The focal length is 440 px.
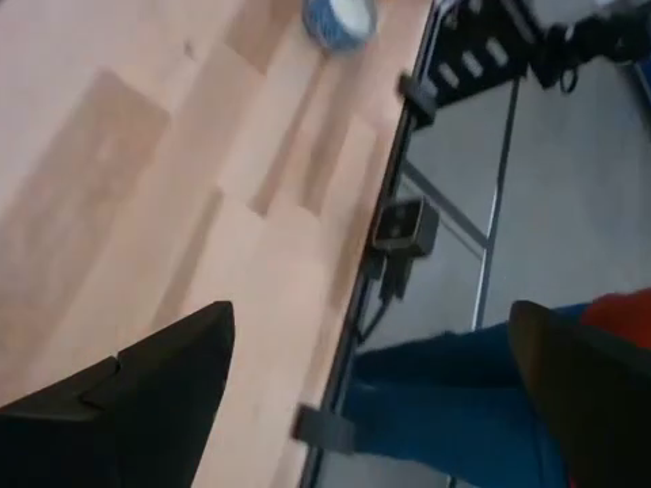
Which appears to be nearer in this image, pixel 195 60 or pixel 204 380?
pixel 204 380

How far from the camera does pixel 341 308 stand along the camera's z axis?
352mm

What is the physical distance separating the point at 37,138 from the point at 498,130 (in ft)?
7.566

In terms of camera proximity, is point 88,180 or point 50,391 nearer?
point 50,391

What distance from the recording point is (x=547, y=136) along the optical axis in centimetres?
262.6

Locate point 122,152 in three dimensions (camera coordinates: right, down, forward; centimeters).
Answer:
(-12.5, -5.6, 27.3)

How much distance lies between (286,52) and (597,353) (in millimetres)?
326

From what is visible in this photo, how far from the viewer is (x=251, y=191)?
12.99 inches

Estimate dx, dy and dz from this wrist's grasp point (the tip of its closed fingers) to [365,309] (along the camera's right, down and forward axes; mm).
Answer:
(21, 35, 257)

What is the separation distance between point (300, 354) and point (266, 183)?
0.134m

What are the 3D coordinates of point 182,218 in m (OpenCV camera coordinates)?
(-0.095, -0.017, 0.293)

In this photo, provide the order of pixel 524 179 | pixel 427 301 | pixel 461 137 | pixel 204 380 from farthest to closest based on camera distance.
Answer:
pixel 524 179 → pixel 461 137 → pixel 427 301 → pixel 204 380

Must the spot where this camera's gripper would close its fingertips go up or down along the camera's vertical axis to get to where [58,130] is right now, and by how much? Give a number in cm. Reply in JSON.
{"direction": "up", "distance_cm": 8.4}

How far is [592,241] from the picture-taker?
285.3cm

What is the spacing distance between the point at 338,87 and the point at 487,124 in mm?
2013

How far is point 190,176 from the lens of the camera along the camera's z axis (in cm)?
30.1

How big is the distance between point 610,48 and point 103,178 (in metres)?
0.642

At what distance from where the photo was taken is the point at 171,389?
75 mm

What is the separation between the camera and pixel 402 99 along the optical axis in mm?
432

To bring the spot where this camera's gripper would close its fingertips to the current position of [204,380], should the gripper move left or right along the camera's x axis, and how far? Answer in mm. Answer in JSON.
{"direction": "left", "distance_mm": 37}

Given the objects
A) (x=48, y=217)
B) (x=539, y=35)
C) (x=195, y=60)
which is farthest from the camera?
(x=539, y=35)

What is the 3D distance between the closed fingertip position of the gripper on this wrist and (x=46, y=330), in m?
0.204

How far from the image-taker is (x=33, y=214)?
0.777 ft

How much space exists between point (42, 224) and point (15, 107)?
0.064m

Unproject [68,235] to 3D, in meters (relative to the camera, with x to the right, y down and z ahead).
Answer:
(-0.143, -0.005, 0.247)

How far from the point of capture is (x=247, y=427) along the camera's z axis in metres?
0.301
